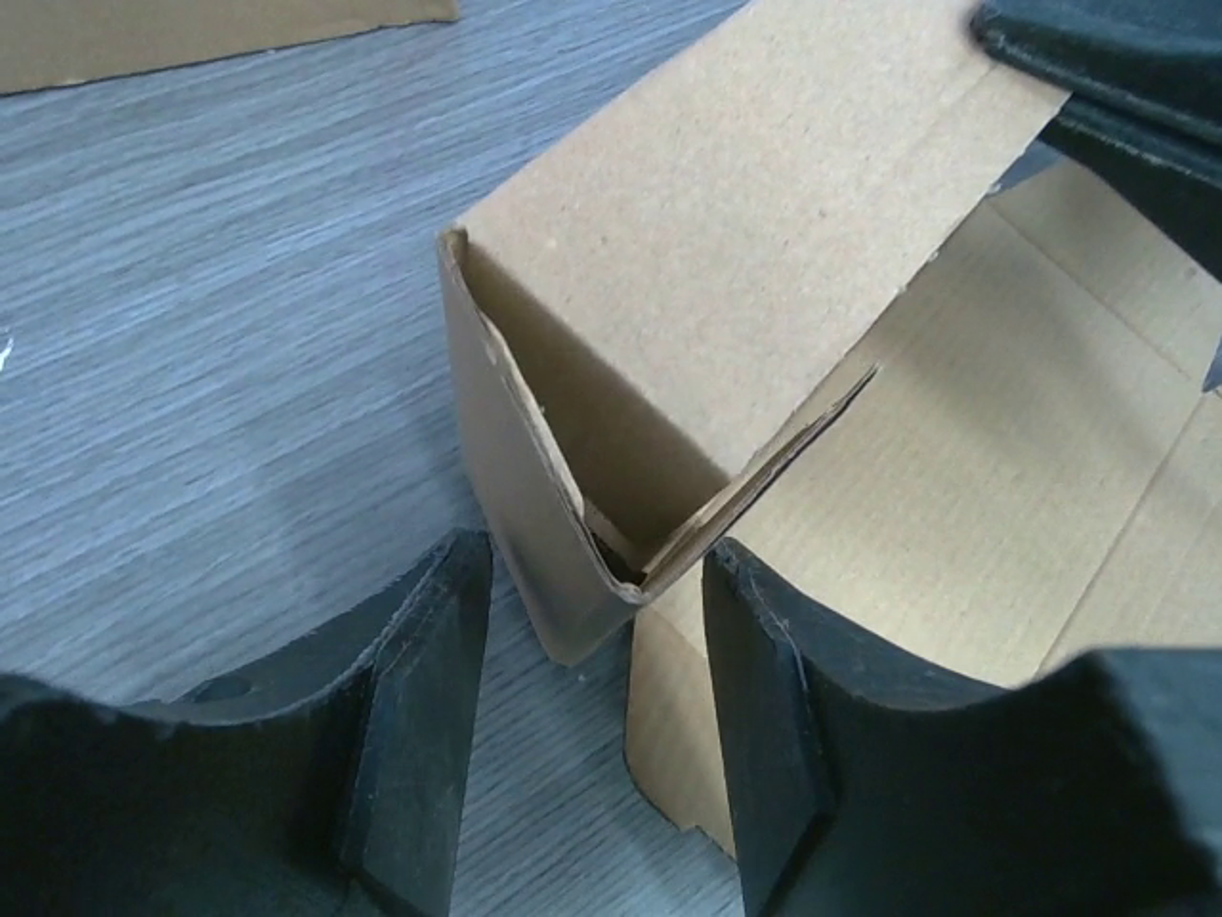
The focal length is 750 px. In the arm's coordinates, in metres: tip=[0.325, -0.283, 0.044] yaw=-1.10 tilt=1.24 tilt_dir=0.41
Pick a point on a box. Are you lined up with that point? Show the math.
Box: at (58, 42)
Spot straight below the gripper: (595, 554)
Error right in the image ≈ -0.129 m
Error up in the image ≈ 0.121 m
Image right, in the arm's axes = (cos(yaw), sin(yaw)) = (cos(-1.10), sin(-1.10)) = (0.454, -0.891)
Image up, in the arm's axes = (-sin(yaw), cos(yaw)) = (0.891, 0.454)
Move = error right × image right + error up × image up = -0.129 × (0.454, -0.891) + 0.121 × (0.891, 0.454) = (0.049, 0.170) m
New position = tip + move = (0.325, -0.283) + (0.049, 0.170) = (0.374, -0.113) m
Length of the move = √(0.049² + 0.170²) = 0.177 m
Lined up (within 0.02 m)? 0.177 ≥ 0.02, so no
